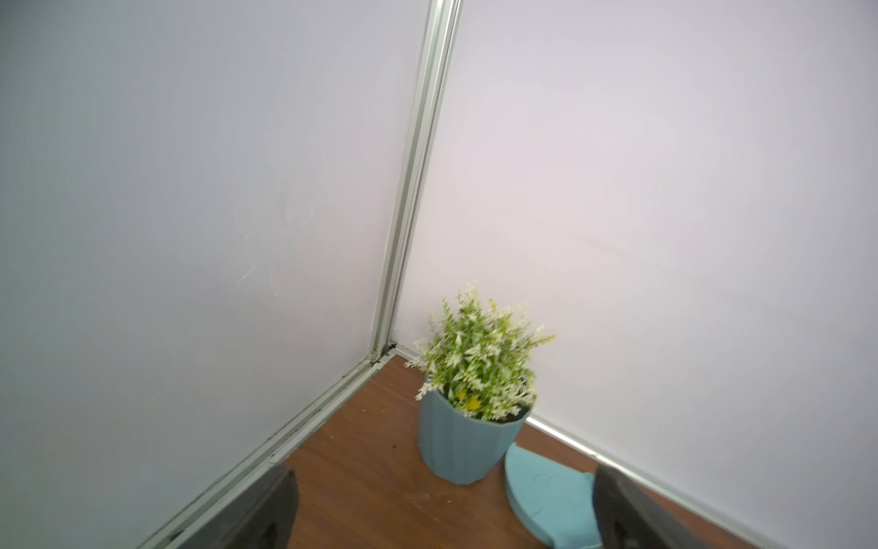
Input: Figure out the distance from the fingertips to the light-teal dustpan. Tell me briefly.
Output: The light-teal dustpan is 39.6 cm away.
